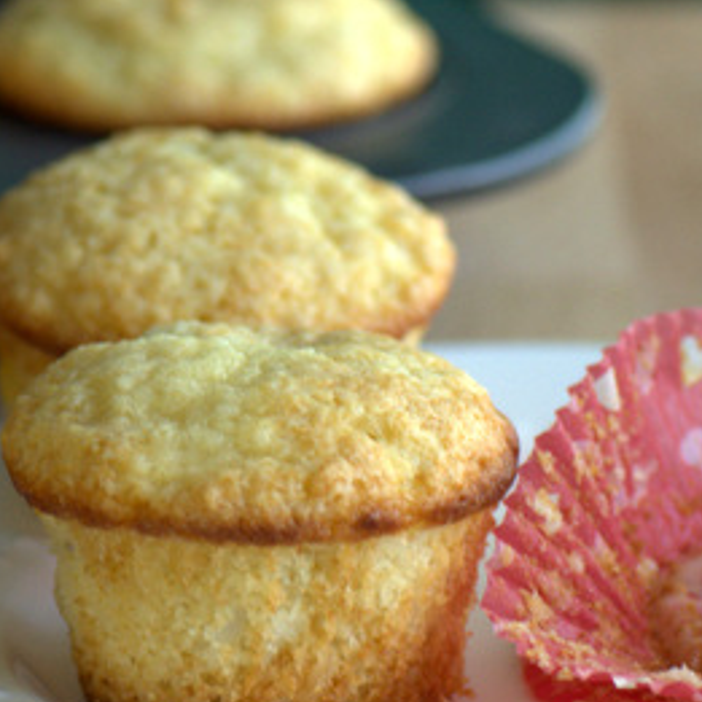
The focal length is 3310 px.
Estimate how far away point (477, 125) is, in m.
0.614
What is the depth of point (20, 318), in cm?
49.3
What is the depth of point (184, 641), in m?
0.438
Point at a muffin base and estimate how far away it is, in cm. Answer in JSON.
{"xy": [267, 630], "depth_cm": 43.8}
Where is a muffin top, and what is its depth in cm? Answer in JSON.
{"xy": [256, 437], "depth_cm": 42.9}
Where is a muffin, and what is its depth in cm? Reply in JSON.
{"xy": [262, 528], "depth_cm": 42.5}
